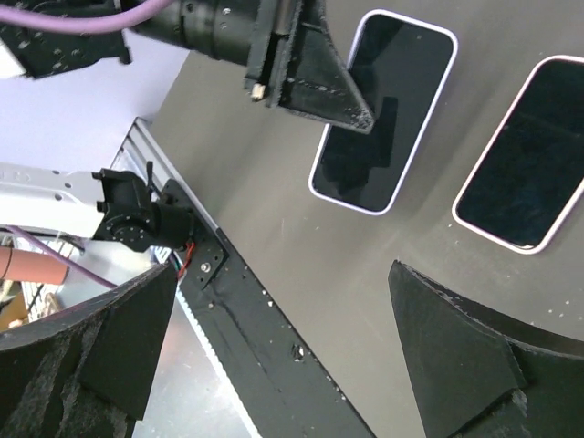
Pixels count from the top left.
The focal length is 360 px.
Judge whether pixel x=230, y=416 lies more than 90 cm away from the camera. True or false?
False
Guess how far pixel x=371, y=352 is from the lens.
About 34.5 cm from the camera.
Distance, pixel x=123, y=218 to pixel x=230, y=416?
roughly 27.2 cm
